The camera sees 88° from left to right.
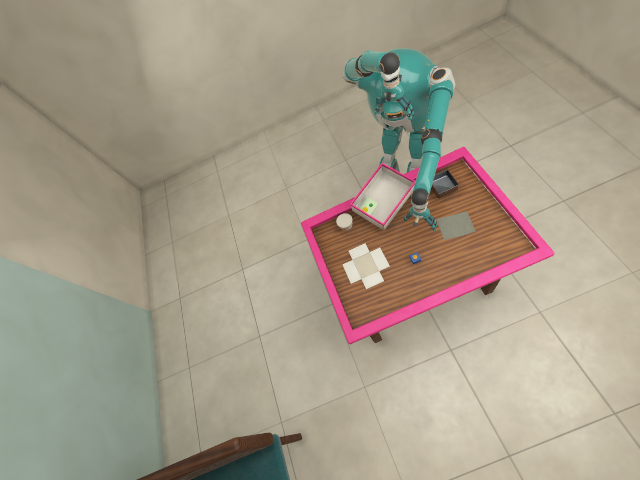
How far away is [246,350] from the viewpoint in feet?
8.09

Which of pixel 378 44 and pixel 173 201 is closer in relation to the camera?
pixel 378 44

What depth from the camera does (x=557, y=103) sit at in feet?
8.89

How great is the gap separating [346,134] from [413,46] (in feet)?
3.74

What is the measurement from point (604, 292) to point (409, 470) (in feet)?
5.22

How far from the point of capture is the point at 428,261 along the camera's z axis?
1665 mm

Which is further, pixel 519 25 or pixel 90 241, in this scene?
pixel 519 25

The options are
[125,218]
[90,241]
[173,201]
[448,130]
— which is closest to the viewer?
[90,241]

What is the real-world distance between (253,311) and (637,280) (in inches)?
100.00

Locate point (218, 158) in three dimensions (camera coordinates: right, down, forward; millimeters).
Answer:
(-1070, -859, 3488)

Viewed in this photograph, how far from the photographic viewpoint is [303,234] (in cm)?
278.9

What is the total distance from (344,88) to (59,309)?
3043 millimetres

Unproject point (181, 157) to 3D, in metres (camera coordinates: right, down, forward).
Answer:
(-1.430, -0.852, 3.416)

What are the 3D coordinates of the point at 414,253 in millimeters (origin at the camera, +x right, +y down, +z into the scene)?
(478, 68, 1674)

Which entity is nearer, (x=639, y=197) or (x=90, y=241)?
(x=639, y=197)

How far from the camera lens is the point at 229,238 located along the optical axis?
2.98 m

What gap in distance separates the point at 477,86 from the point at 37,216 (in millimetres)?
3619

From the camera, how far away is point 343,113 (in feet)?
10.83

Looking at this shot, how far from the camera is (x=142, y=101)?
2834 millimetres

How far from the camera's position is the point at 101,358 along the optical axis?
2156 millimetres

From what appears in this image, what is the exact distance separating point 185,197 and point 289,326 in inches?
70.99

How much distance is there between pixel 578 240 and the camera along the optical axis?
86.68 inches

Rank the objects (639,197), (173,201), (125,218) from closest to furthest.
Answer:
1. (639,197)
2. (125,218)
3. (173,201)
